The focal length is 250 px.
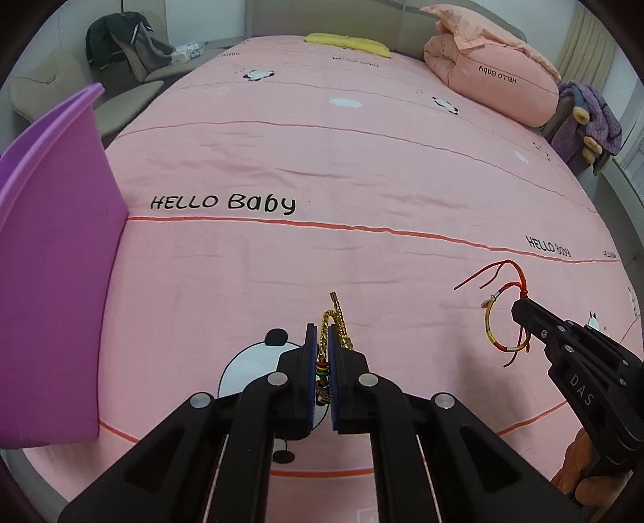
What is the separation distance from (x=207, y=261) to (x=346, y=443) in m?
0.22

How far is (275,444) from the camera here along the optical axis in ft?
0.53

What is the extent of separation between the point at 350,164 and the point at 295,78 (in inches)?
17.21

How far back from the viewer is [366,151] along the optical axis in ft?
1.21

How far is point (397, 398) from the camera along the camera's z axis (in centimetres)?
7.0

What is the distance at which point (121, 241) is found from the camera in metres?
0.23

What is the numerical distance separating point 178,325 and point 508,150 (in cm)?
88.8

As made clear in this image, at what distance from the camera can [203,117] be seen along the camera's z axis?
383 mm

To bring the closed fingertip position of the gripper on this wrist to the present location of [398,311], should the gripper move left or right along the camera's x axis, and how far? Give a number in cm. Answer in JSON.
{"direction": "right", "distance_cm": 7.5}

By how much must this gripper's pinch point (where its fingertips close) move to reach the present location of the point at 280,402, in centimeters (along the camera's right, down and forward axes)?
(-1.4, 0.9, -5.8)

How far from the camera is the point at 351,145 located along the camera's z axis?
37.2cm

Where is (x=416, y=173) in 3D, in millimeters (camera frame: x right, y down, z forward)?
(152, -154, 358)

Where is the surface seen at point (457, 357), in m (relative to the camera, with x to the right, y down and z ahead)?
(0.137, 0.090, 0.214)

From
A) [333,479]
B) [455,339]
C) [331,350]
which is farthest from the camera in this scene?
[455,339]

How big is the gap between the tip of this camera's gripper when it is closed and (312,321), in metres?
0.09

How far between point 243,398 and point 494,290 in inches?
12.45

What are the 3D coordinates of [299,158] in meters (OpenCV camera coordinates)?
(-0.034, -0.162, 0.334)

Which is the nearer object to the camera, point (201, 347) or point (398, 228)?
point (201, 347)

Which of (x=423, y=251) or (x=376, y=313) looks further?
(x=423, y=251)

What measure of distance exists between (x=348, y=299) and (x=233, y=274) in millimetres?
115

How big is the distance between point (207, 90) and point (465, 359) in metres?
0.75

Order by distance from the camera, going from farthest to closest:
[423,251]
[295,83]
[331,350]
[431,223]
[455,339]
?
[295,83] → [431,223] → [423,251] → [455,339] → [331,350]

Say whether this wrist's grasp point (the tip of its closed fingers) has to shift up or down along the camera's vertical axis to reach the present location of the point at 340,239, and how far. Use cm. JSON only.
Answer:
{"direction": "up", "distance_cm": 6.8}

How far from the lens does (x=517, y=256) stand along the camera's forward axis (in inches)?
11.86

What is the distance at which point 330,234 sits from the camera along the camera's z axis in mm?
271

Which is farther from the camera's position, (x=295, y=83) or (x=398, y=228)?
(x=295, y=83)

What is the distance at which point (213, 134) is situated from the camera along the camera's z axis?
0.35 m
